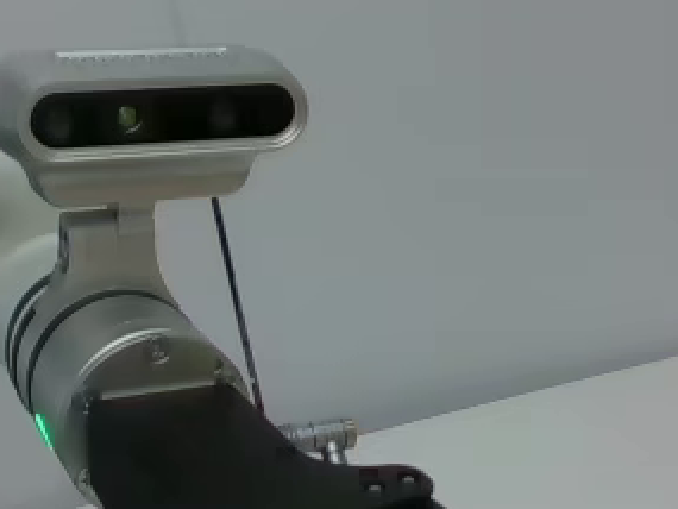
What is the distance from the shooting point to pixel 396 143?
88.5 cm

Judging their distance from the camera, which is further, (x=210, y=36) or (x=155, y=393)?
(x=210, y=36)

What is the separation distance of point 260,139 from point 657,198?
533mm

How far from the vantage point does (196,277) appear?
0.880 meters

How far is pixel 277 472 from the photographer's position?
15.23 inches

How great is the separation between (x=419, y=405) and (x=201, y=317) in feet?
0.491

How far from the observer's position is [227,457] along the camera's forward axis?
15.49 inches

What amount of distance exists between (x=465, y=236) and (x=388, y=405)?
117 mm

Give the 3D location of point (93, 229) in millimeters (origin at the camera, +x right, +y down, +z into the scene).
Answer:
(-78, -8, 457)

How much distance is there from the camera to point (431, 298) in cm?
90.3

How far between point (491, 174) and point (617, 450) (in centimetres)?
20.7

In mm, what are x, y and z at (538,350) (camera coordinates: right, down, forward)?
(126, 61, 917)

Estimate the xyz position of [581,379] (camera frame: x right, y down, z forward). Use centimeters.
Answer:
(15.4, 7.9, 92.3)

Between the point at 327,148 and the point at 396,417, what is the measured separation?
176 mm

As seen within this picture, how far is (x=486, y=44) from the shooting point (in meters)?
0.882

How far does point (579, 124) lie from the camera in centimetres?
89.6

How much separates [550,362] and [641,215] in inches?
4.28

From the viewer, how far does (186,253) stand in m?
0.877

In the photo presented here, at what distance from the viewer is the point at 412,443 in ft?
2.761

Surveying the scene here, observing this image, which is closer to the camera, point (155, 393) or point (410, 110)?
point (155, 393)
